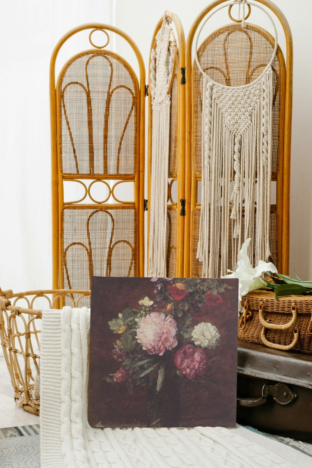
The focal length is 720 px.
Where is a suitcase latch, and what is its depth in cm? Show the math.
Position in the image: (278, 393)
Opposite edges: (262, 389), (296, 397)
Apparent span = √((296 - 262)² + (397 - 389)²) = 35 px
Physical span ≈ 11.1 cm
Depth = focal length · physical span / apparent span = 720 · 11.1 / 35 = 228.3 cm
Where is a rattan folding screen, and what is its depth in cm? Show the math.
Position in the image: (96, 162)
Opposite edges: (89, 287), (99, 23)
Apparent span = √((99 - 89)² + (287 - 23)²) = 264 px
Physical span ≈ 121.9 cm
Depth = focal length · physical span / apparent span = 720 · 121.9 / 264 = 332.5 cm
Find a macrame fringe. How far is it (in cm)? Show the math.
Position in the image: (239, 158)
Opposite edges: (223, 274), (242, 89)
Apparent span = √((242 - 223)² + (274 - 89)²) = 186 px
Physical span ≈ 75.2 cm
Depth = focal length · physical span / apparent span = 720 · 75.2 / 186 = 291.1 cm
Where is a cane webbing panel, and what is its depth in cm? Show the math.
Position in the image: (236, 70)
Opposite edges: (201, 173), (240, 25)
Apparent span = √((240 - 201)² + (173 - 25)²) = 153 px
Physical span ≈ 61.9 cm
Depth = focal length · physical span / apparent span = 720 · 61.9 / 153 = 291.3 cm
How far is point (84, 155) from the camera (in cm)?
332.6
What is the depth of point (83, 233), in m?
3.349
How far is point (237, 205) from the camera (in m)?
2.941
